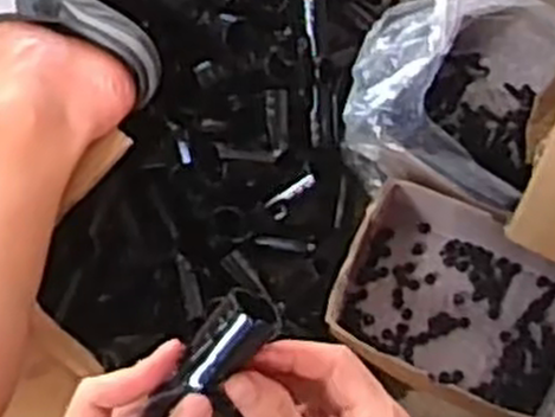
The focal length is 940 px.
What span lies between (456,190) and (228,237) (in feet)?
0.662

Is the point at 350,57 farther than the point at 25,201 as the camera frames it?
Yes

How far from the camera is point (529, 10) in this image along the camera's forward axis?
0.843 metres

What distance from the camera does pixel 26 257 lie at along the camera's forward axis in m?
0.703

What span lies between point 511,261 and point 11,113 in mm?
451

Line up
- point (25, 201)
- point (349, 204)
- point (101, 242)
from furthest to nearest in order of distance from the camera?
point (349, 204), point (101, 242), point (25, 201)

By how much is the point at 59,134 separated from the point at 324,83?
0.760ft

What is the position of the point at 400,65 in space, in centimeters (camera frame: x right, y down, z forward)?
(10.5, -12.1, 79.8)

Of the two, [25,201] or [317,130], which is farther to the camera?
[317,130]

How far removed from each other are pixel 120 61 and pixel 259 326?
37.4 centimetres

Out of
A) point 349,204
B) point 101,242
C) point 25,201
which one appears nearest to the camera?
point 25,201

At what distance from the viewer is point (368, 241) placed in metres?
0.861

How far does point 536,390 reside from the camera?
0.809m

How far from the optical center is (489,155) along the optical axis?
0.895m

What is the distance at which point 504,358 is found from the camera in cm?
83.0

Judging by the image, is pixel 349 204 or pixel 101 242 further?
pixel 349 204

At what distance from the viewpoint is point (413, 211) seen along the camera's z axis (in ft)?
2.822

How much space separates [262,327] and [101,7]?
39.9cm

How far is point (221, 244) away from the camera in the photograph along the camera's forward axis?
84.3cm

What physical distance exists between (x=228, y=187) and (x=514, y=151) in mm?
288

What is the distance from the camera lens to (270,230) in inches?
31.85

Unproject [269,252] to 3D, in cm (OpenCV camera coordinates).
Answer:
(-0.7, 4.0, 84.3)

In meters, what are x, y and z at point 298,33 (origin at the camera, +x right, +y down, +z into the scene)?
(0.019, -0.152, 0.825)
